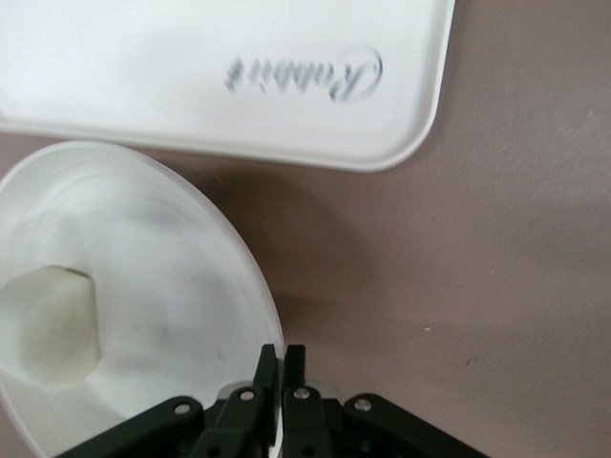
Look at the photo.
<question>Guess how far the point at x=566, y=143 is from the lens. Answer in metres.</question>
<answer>0.178 m</answer>
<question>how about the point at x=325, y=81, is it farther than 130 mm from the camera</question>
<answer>yes</answer>
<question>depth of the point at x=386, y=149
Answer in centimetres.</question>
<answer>19.5 cm</answer>
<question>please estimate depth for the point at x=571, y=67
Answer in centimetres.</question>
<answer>17.2 cm</answer>
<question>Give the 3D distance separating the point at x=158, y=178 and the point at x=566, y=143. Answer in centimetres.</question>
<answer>19.5 cm</answer>
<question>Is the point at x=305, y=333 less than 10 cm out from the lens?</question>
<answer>no</answer>
